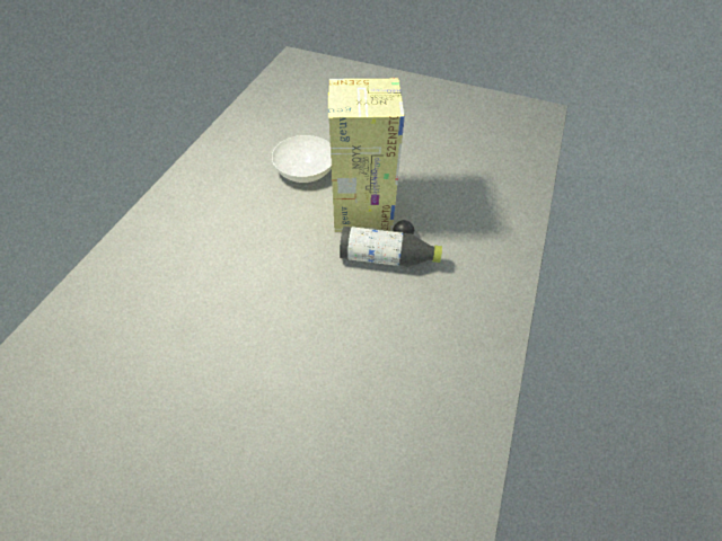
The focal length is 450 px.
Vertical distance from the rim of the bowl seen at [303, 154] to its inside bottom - 0.04 metres
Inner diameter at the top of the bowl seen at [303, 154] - 0.13 metres
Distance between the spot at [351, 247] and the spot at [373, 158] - 0.16 metres
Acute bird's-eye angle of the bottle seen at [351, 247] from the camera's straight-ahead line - 83°
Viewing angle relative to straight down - 37°
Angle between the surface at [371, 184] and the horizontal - 90°
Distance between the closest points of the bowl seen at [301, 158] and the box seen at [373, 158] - 0.03 metres
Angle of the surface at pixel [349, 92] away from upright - 90°
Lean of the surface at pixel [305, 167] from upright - 88°
